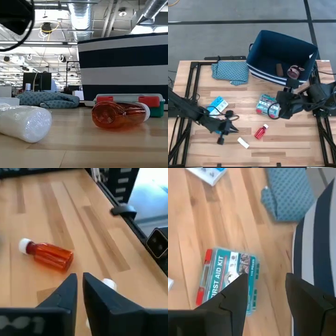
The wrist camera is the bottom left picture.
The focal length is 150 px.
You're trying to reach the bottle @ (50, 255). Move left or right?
left
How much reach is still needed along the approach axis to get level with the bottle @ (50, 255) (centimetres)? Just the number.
16.4
